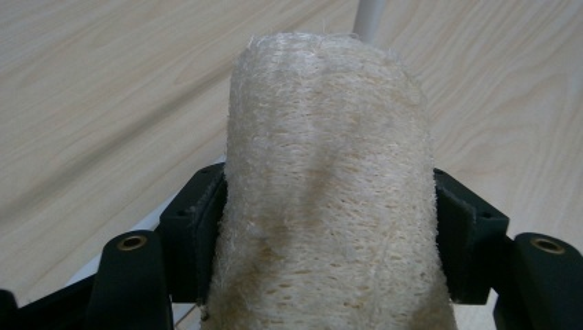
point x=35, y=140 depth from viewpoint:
17.2 cm
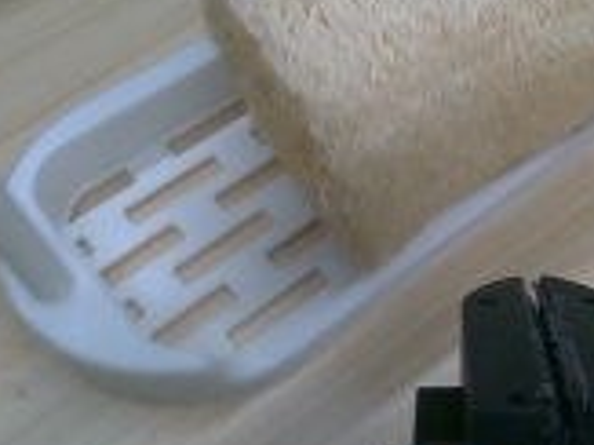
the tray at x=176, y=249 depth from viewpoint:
16.7 cm
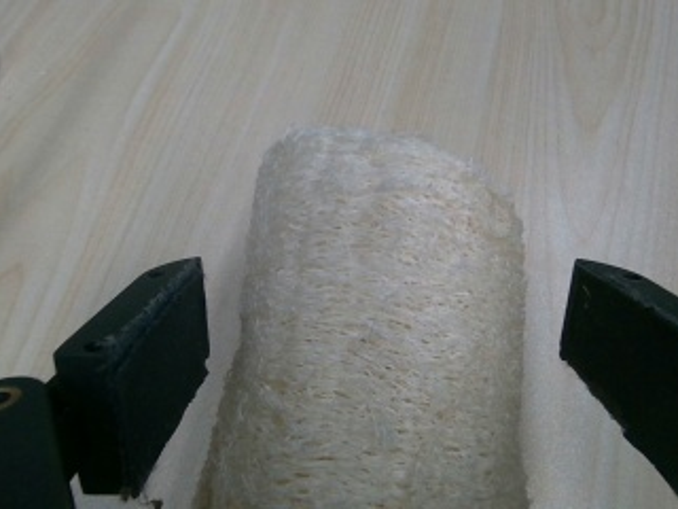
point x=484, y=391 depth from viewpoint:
7.3 cm
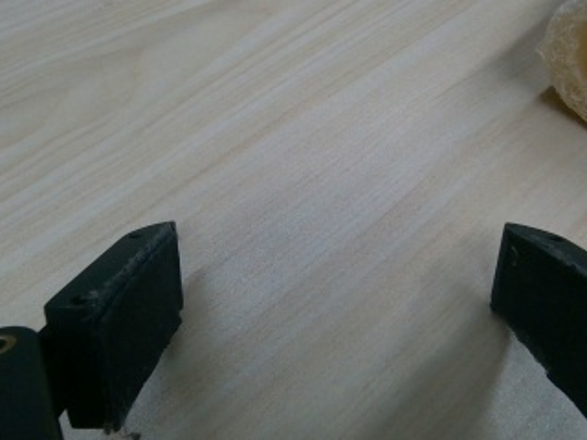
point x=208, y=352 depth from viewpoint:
9.7 cm
